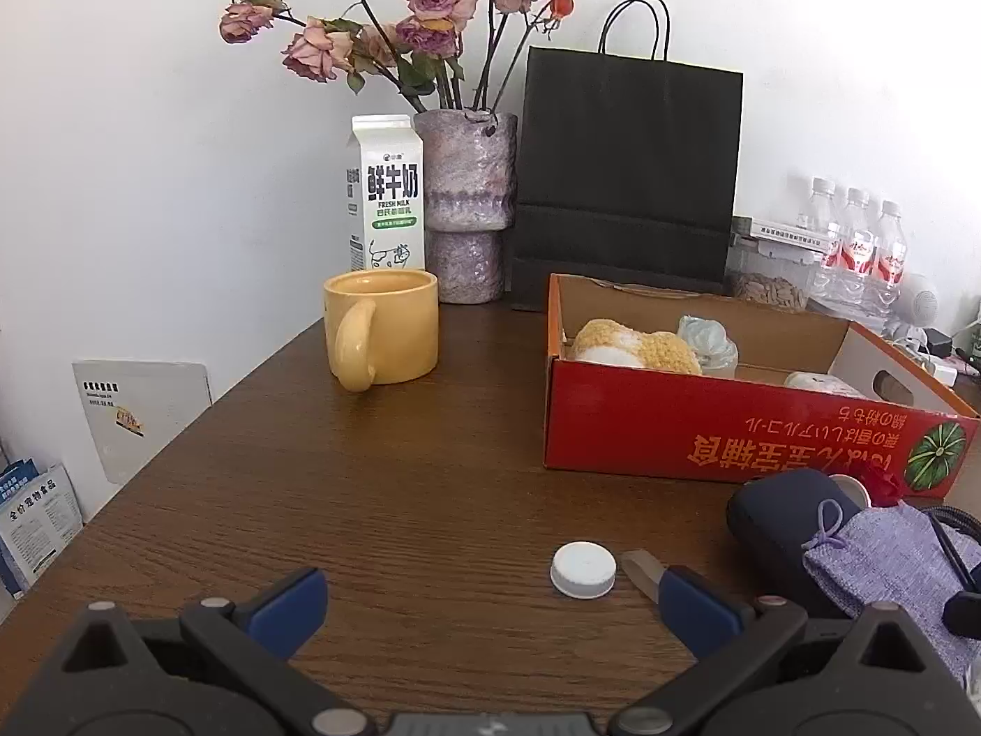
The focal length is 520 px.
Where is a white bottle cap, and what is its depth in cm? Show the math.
Pixel: (581, 570)
Edge pixels: (551, 565), (615, 576)
Size in the image = sqrt((615 - 551)^2 + (576 - 565)^2) = 65 px
Actual size ≈ 3.0 cm
Depth = focal length * actual size / size in the image = 520 * 3.0 / 65 = 24.0 cm
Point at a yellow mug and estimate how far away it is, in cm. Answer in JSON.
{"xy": [377, 335], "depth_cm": 38.7}
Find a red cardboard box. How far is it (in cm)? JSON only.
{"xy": [740, 436], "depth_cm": 28.4}
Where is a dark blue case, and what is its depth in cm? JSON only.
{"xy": [783, 521], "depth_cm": 21.5}
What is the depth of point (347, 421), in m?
0.360
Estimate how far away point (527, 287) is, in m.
0.607
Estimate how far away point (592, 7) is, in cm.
50.3
